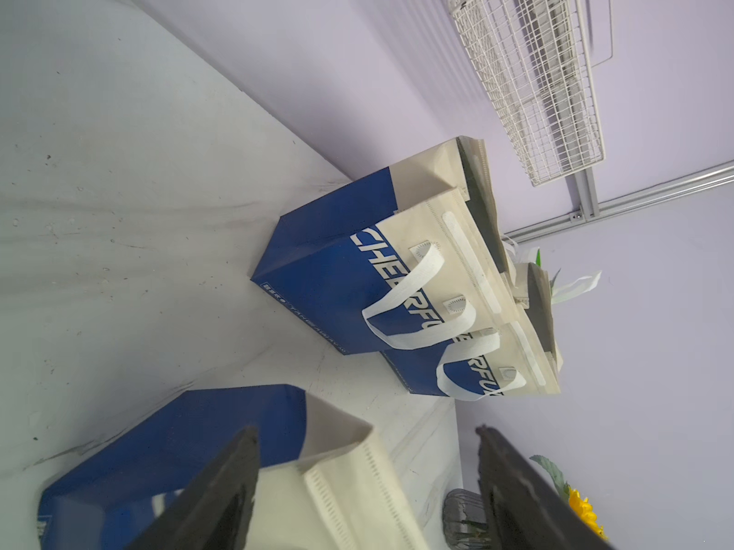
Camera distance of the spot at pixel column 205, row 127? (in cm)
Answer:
Maybe 39.6cm.
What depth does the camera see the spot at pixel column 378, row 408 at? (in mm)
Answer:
It's 543mm away.
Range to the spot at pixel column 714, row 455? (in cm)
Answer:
About 55.1cm.
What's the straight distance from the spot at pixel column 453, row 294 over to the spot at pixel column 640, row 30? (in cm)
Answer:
Best guess: 43.6cm.
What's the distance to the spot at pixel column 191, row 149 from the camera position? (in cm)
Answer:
Looks like 37.5cm.
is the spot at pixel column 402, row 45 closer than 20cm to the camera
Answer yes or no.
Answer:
No.
